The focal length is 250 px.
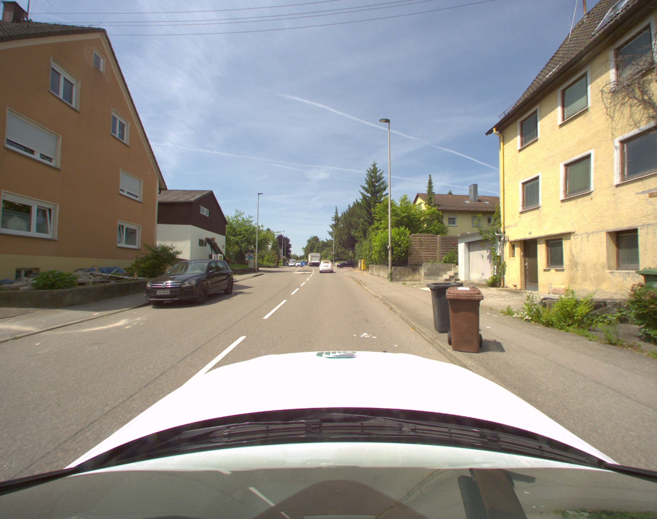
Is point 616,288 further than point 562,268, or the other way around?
point 562,268

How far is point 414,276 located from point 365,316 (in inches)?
369

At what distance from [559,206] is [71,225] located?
1874 cm

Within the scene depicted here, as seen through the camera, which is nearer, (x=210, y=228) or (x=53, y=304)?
(x=53, y=304)

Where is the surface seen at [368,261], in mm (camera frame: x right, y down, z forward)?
(3913, 336, 27422)

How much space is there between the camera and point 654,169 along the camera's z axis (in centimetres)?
573

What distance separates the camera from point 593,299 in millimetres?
4841

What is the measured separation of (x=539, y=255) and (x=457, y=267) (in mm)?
6039

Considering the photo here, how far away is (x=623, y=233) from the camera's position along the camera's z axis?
254 inches

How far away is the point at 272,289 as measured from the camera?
13297 millimetres

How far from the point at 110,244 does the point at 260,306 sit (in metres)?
10.1

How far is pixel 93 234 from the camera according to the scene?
456 inches

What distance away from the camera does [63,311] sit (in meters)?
7.05

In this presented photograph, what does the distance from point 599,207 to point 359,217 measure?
26.7 metres

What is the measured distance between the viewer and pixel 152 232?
1604 centimetres

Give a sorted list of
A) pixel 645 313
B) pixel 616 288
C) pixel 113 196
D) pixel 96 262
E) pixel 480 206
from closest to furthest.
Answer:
pixel 645 313 < pixel 616 288 < pixel 96 262 < pixel 113 196 < pixel 480 206

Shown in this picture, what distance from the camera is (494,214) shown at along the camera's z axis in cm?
1057

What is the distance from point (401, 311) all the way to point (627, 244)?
612cm

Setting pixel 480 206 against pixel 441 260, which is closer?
pixel 441 260

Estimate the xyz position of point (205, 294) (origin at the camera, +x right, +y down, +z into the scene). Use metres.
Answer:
(-4.72, 1.32, 9.09)

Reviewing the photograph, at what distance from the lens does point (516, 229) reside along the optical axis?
9.94m

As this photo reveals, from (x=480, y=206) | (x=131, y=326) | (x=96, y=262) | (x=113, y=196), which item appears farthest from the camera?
(x=480, y=206)

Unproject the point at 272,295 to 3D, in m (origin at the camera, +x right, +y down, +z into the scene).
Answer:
(-2.66, 1.60, 10.81)
